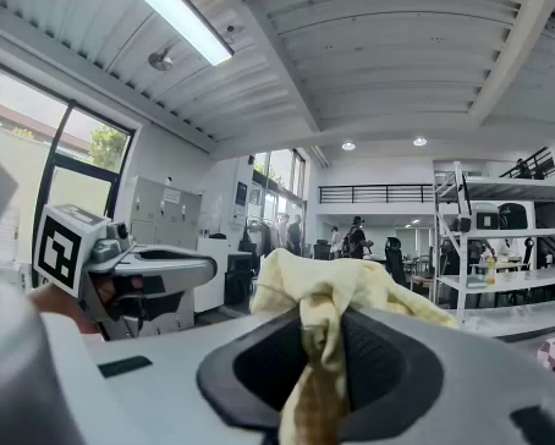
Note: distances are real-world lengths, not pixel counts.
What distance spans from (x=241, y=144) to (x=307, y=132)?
1.100m

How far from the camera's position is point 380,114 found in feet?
5.748

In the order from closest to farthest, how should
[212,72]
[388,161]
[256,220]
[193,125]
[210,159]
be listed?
1. [212,72]
2. [193,125]
3. [210,159]
4. [256,220]
5. [388,161]

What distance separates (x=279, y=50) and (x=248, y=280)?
12.239 ft

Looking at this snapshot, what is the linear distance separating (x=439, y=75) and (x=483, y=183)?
1.115 metres

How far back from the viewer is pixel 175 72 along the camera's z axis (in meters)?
1.571

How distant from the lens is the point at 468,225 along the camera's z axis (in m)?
0.870

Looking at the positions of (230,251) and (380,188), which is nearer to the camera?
(230,251)

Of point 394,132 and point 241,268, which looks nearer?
point 394,132

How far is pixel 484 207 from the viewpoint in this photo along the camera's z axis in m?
0.941

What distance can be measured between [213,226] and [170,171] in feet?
3.418

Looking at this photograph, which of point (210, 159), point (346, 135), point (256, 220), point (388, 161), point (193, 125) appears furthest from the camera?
point (388, 161)

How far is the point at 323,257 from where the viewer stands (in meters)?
5.240

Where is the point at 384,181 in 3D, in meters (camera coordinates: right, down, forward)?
(3.957, -1.551, 6.022)

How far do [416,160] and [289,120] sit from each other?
20.385 feet

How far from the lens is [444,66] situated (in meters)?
0.870

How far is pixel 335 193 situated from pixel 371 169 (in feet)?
5.638

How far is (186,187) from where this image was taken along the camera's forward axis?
9.472 ft

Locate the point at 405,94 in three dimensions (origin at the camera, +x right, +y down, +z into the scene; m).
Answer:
(1.271, -1.365, 1.376)

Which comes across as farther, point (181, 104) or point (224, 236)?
point (224, 236)

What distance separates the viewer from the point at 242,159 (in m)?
3.934

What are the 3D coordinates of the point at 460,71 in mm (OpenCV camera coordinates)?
(1549, -1393, 826)

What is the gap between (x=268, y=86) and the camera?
1.722 metres
